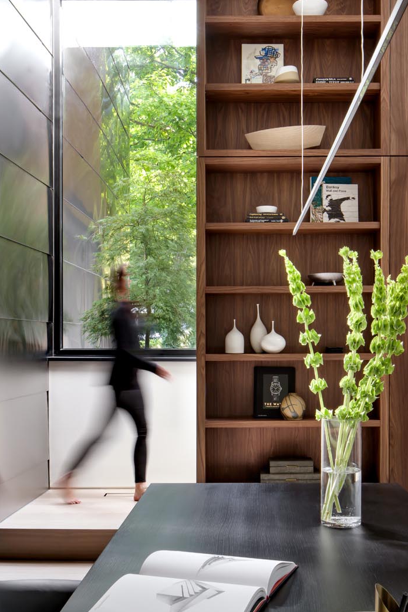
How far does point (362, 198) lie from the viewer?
388 cm

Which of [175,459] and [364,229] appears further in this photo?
[175,459]

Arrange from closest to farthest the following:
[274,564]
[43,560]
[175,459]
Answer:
1. [274,564]
2. [43,560]
3. [175,459]

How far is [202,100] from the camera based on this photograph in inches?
142

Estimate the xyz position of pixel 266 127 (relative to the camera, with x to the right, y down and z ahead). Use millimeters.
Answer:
(318, -917, 3877)

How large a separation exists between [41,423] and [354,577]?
337 centimetres

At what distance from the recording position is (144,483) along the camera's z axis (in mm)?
4233

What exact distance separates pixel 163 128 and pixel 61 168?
27.8 inches

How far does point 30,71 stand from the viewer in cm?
435

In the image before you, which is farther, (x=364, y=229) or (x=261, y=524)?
(x=364, y=229)

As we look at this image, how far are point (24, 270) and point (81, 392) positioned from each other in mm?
928

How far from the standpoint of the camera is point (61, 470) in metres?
4.65

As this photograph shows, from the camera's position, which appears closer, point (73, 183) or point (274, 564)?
point (274, 564)

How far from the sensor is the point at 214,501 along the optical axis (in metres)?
2.08

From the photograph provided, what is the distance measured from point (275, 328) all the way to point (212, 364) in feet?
1.24

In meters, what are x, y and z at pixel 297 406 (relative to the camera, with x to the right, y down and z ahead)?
(0.46, 0.50, 3.65)

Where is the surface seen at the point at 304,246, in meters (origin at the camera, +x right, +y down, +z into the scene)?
(0.52, -0.30, 3.85)

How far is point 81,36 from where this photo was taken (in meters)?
4.88

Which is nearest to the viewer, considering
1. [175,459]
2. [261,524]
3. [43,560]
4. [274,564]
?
[274,564]

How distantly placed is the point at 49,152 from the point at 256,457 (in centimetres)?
237

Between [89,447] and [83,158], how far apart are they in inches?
73.3

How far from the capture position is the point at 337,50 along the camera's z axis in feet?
12.8

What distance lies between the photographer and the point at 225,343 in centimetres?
378
